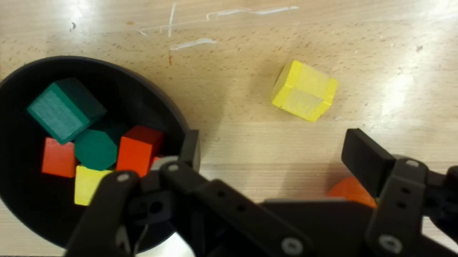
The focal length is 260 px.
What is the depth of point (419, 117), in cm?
24.4
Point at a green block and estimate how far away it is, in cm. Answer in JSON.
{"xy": [59, 110], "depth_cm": 20.9}
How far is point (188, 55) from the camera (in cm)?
23.8
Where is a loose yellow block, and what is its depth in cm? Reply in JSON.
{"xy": [304, 91], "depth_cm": 20.1}
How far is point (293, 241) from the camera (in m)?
0.067
